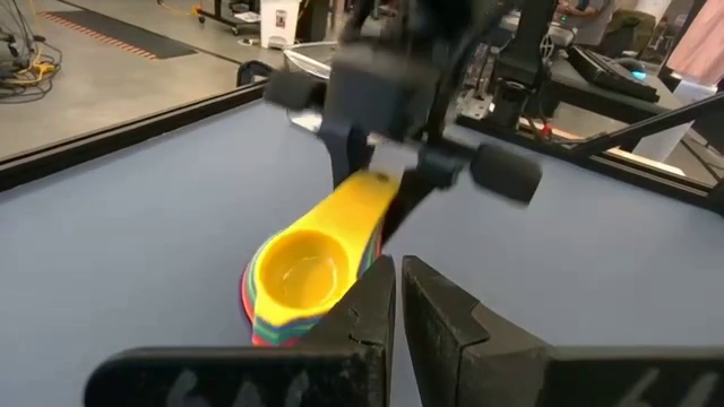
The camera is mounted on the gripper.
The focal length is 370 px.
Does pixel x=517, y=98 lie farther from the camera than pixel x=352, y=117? yep
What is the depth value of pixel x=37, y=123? 1904 millimeters
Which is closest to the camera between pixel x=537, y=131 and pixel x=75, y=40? pixel x=537, y=131
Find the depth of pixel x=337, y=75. 174 millimeters
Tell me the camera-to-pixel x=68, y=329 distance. 221 millimeters
